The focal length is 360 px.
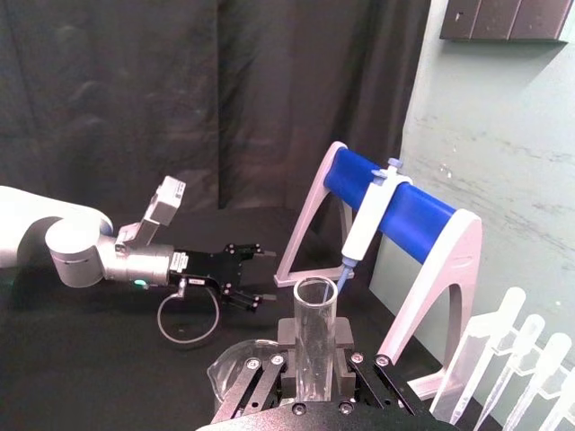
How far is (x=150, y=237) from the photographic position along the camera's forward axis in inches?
16.77

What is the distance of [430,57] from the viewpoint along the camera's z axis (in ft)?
2.818

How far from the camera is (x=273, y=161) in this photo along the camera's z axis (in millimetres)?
934

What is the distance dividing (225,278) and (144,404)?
0.177 m

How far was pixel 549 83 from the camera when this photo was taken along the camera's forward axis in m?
0.631

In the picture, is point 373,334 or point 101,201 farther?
point 101,201

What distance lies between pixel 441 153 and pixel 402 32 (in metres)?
0.298

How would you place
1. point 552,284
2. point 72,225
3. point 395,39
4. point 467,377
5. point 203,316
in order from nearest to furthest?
point 467,377 → point 72,225 → point 203,316 → point 552,284 → point 395,39

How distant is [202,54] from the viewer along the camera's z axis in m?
0.757

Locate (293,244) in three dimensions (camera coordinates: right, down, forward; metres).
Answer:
(0.012, 0.051, 0.638)

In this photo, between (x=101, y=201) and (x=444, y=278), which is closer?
(x=444, y=278)

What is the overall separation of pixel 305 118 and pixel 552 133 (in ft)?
1.692

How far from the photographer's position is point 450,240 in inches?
13.97

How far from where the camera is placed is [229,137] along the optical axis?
2.852ft

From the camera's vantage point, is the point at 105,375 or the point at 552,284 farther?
the point at 552,284

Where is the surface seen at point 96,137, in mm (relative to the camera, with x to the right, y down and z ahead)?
(-413, -170, 763)

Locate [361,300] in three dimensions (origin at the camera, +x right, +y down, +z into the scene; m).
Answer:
(0.139, 0.157, 0.657)

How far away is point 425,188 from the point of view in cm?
91.1

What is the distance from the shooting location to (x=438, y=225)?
379 millimetres

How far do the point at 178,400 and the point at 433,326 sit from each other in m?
0.732

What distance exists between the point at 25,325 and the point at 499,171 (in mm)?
881

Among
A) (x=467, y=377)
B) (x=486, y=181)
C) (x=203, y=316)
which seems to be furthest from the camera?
(x=486, y=181)

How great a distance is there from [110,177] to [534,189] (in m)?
0.889
